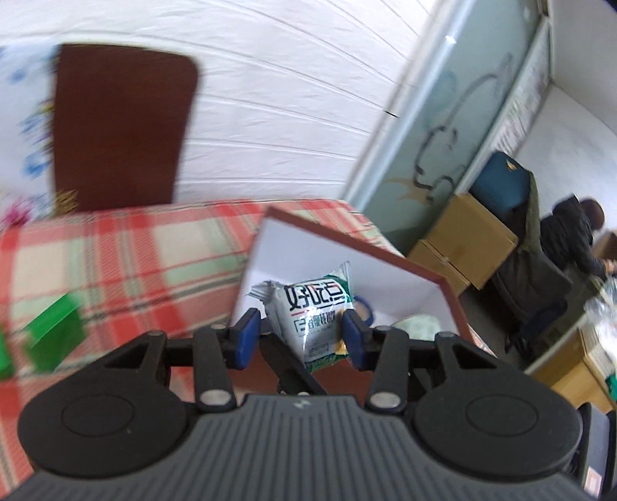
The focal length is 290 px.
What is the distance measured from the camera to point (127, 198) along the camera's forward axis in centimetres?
36.5

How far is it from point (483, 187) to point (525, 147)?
1.095 meters

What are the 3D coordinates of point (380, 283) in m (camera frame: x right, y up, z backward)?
(0.112, -0.050, -0.388)

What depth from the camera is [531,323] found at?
125.1cm

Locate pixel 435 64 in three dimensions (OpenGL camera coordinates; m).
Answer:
(0.339, 0.458, -0.547)

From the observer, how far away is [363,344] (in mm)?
101

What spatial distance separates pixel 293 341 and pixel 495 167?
5.162ft

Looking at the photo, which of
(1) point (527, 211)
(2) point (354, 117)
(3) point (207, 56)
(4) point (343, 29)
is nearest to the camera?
(3) point (207, 56)

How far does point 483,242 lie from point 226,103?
1153 millimetres

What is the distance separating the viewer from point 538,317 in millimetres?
1214

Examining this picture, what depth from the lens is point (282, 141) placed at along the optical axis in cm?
52.1

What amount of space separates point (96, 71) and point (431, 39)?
69.6 centimetres

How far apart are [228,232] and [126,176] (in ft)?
0.572

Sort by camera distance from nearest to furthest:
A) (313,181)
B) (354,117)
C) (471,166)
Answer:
(354,117), (313,181), (471,166)

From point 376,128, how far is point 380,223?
41.9cm

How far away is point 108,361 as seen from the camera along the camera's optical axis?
67mm

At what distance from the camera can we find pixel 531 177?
103.1cm

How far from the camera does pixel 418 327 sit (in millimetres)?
302

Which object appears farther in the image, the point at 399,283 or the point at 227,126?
the point at 227,126

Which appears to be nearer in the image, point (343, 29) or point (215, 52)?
point (215, 52)

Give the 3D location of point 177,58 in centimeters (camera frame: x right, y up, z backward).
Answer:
(-15.5, 24.2, -28.3)

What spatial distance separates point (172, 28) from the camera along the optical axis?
259 millimetres

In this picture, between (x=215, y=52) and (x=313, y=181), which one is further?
(x=313, y=181)
